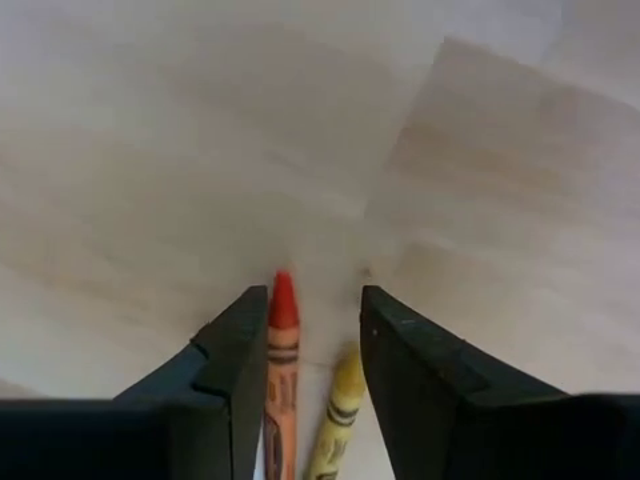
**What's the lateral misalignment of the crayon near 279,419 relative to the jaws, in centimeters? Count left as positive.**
1.1

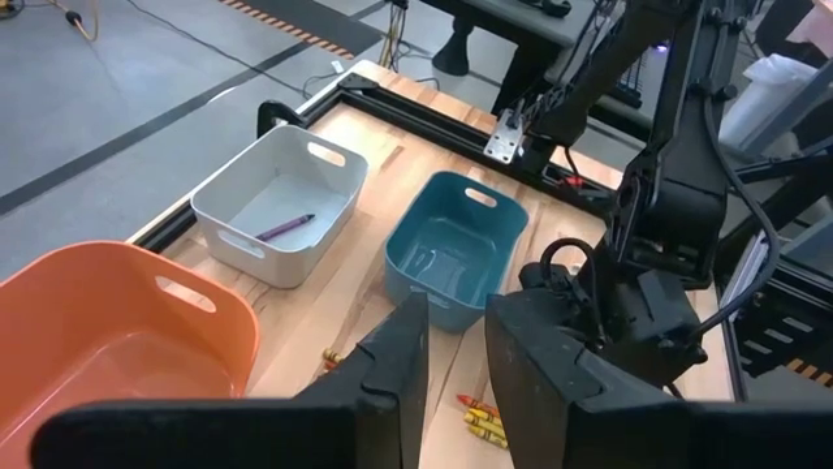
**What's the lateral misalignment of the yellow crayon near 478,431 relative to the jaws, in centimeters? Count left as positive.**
-4.9

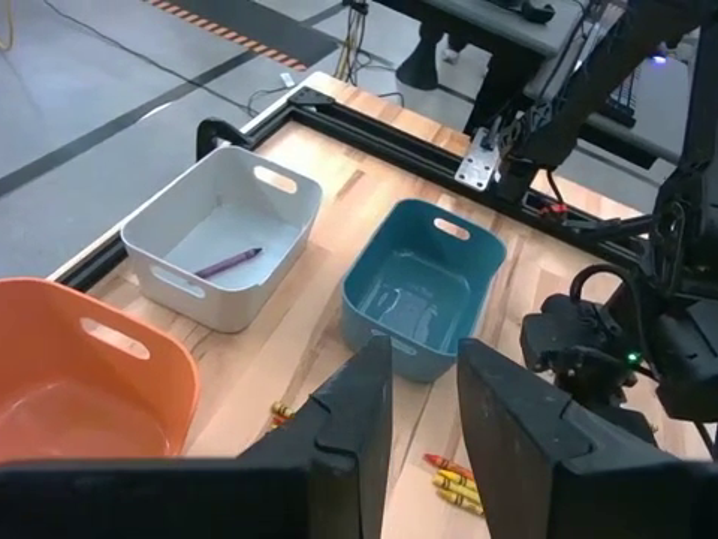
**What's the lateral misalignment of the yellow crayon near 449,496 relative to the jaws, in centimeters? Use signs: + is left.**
-5.0

